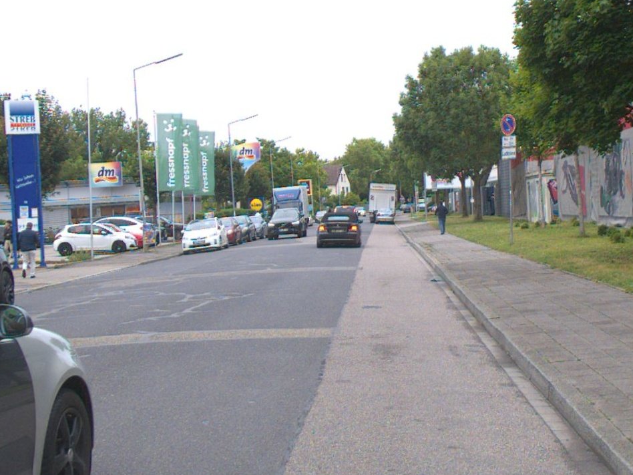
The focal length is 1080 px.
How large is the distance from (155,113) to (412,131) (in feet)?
51.6

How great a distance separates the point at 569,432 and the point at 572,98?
49.8 ft

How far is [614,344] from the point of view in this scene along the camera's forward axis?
1026 centimetres

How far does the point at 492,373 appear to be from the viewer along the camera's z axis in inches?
393

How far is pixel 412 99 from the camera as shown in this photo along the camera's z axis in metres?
66.1

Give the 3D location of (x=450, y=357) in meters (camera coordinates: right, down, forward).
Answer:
(1.38, 1.18, 11.04)

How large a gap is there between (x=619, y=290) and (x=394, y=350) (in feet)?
17.5

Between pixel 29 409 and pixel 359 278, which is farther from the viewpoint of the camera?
pixel 359 278

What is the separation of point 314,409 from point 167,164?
167 feet

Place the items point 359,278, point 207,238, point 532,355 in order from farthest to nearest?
point 207,238
point 359,278
point 532,355

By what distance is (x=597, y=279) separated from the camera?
1742 cm

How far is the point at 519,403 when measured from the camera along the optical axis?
8467mm

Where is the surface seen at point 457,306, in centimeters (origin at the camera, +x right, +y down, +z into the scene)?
(218, 103, 1668)

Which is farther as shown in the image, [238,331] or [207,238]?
[207,238]

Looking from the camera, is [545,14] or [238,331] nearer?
[238,331]

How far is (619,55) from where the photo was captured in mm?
19432

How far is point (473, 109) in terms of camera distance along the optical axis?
62347 millimetres

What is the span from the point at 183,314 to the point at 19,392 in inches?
453

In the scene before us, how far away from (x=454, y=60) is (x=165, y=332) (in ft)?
172

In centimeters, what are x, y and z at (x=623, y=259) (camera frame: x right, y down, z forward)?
(607, 42, 2104)

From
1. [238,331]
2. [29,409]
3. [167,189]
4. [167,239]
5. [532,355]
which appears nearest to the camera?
[29,409]

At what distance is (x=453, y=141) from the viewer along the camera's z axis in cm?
6238

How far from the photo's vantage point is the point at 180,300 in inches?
745
